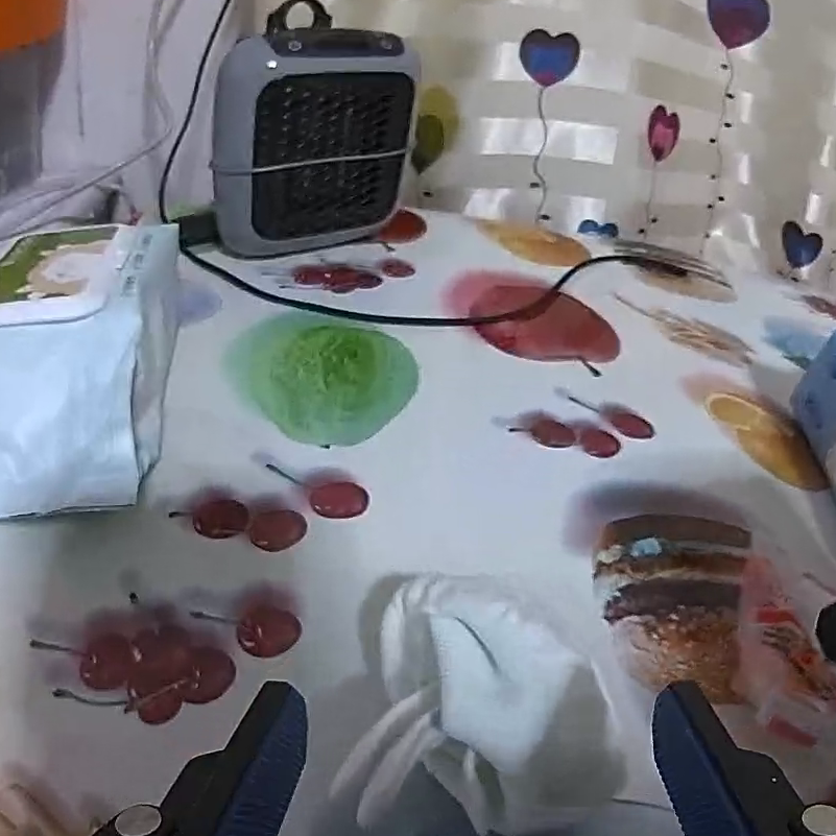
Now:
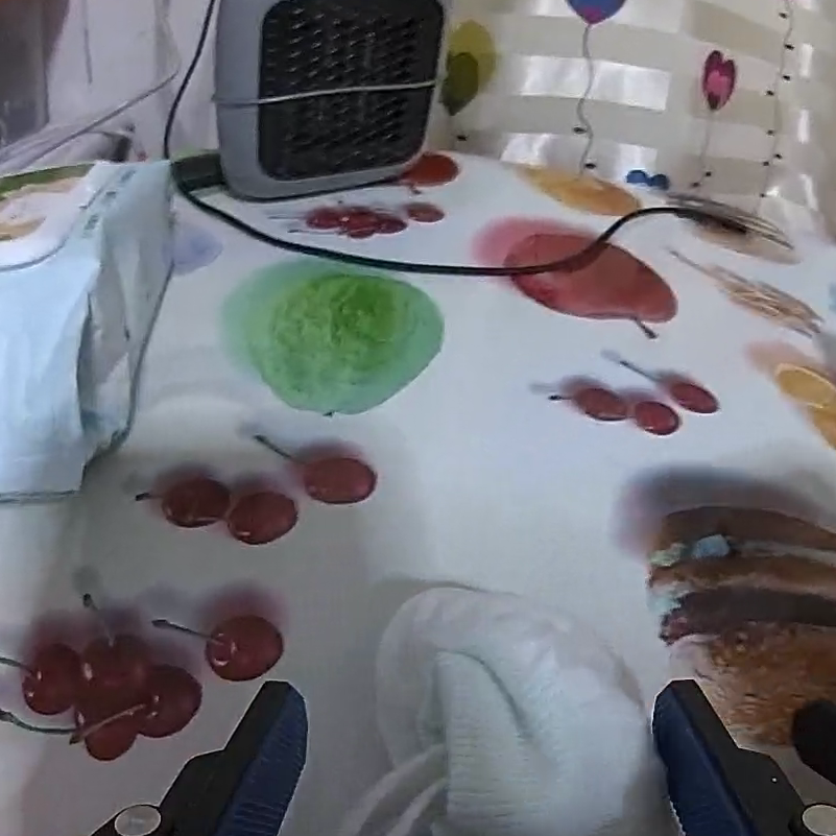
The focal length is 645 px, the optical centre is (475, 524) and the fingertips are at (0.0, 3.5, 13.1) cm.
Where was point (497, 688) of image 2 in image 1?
[475, 639]
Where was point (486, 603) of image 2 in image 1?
[463, 583]
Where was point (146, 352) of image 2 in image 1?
[166, 392]
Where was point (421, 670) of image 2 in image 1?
[413, 637]
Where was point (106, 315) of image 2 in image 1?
[147, 362]
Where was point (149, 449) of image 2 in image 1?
[176, 474]
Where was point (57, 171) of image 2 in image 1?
[86, 233]
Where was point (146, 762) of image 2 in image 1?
[191, 724]
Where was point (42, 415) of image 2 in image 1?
[99, 444]
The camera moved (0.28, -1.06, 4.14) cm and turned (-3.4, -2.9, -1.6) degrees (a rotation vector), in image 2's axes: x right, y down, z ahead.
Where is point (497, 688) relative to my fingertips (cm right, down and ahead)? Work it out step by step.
In image 1: (475, 639)
Lens distortion: small
With the camera's turn undone = (475, 639) rotated by (3.4, 2.9, 1.6) degrees = (505, 600)
Parallax in y = 600 - 688 = -88 px
Pixels from centre = 600 - 524 = 76 px
Depth = (focal length * move down - pixels from centre * move ahead) / parallax = (645 * (-1.06) - 76 * 4.14) / (-88) = (-683.7 - 314.64) / (-88) = -998.34 / (-88) = 11.3 cm
Right of the camera = (x - centre x) * depth / focal length = (497 - 475) * 11.3 / 645 = 0.4 cm
Down from the camera = (y - centre y) * depth / focal length = (688 - 524) * 11.3 / 645 = 2.9 cm
From the fingertips = (right, down, depth) - fingertips = (0.4, 2.9, 11.3) - (0.0, 3.5, 13.1) = (0.4, -0.6, -1.8) cm
Between the fingers? yes
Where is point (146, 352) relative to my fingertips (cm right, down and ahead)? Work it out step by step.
In image 1: (166, 392)
Lens distortion: too large to triangulate
Depth: about 20.5 cm
Right of the camera: about -11.9 cm
Down from the camera: about -6.2 cm
From the fingertips = (right, down, depth) - fingertips = (-11.9, -6.2, 20.5) - (0.0, 3.5, 13.1) = (-11.9, -9.7, 7.4) cm
Between the fingers? no
